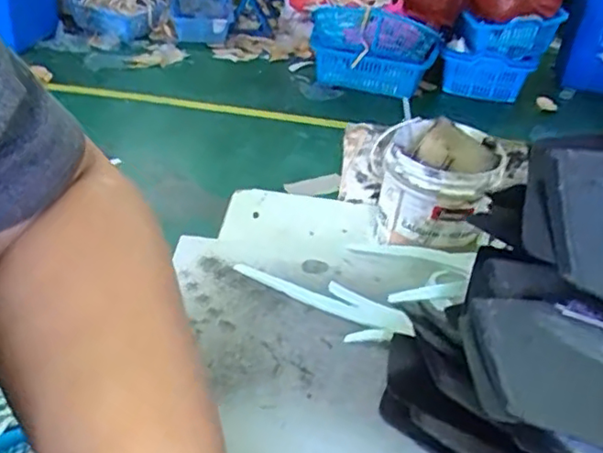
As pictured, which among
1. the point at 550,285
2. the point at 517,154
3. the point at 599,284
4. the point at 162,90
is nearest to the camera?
the point at 599,284

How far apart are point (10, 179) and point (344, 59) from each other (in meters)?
2.512

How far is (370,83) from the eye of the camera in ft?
8.814

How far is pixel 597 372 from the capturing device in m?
0.286

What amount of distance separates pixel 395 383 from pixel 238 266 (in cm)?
15.6

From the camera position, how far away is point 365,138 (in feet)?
1.872

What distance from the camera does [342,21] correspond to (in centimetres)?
260.7

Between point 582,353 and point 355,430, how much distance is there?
133mm

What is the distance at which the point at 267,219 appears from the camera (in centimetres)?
58.0

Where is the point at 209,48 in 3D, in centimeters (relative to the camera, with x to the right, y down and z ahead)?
(-41.8, -80.9, 284.9)

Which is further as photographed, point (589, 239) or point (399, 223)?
point (399, 223)

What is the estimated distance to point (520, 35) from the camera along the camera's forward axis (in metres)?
2.467

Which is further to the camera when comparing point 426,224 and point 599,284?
point 426,224

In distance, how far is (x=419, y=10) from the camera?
2.393m

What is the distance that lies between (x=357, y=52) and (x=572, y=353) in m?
2.405

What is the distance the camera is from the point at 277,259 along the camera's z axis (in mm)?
481

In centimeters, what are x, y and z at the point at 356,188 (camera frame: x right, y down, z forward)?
(5.2, -3.6, 60.1)

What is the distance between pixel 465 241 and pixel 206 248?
206 mm

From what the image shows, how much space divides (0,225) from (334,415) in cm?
20.7

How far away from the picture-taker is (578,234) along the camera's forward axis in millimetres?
285

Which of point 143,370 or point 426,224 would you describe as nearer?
point 143,370

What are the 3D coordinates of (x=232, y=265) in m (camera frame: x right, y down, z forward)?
(-0.051, 0.029, 0.461)

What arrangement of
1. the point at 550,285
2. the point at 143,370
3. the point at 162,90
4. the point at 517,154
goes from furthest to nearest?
the point at 162,90
the point at 517,154
the point at 550,285
the point at 143,370
